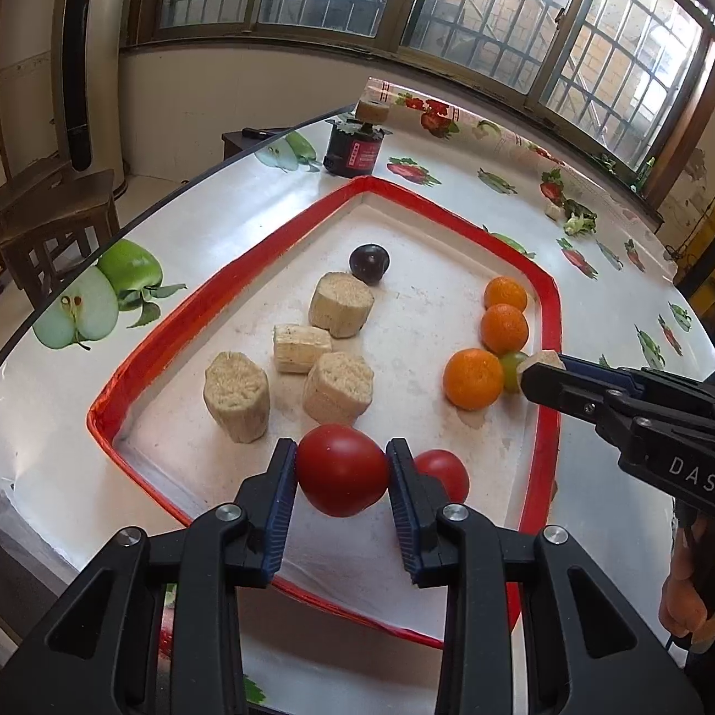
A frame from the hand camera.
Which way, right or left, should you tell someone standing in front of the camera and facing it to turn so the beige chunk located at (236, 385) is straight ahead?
Right.
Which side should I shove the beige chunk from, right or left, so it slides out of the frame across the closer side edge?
Right.
